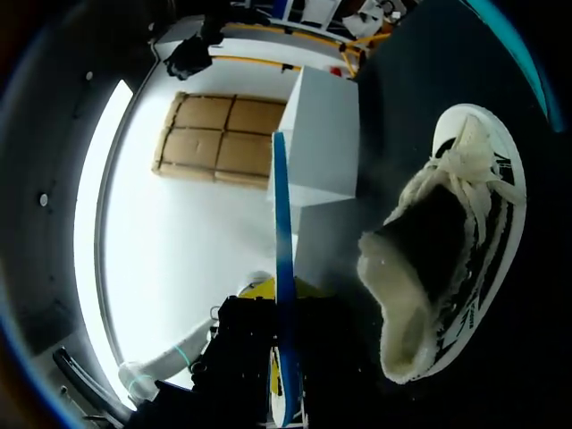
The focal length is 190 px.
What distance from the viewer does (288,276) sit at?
0.228ft

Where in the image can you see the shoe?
[447,259]

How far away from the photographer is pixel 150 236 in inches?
53.47

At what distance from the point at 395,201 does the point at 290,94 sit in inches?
69.71

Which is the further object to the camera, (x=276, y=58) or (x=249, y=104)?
(x=276, y=58)

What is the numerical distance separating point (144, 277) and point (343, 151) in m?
1.870

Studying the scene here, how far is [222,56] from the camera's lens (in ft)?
3.298

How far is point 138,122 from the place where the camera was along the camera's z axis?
1.361 metres

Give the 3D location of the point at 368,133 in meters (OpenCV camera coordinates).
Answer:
(0.159, -0.151, 0.319)

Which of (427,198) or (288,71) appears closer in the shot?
(427,198)

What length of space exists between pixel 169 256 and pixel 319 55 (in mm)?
2516

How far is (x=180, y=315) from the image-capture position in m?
1.355

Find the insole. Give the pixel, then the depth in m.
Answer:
(283,269), 0.071 m

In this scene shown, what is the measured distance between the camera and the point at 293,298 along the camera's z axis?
65 mm

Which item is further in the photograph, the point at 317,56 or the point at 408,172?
the point at 317,56

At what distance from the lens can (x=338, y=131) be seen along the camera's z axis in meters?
0.345

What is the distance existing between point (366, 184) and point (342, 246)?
134mm

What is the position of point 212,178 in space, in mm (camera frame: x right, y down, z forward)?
(-579, -264, 1394)

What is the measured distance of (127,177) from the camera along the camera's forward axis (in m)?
1.328
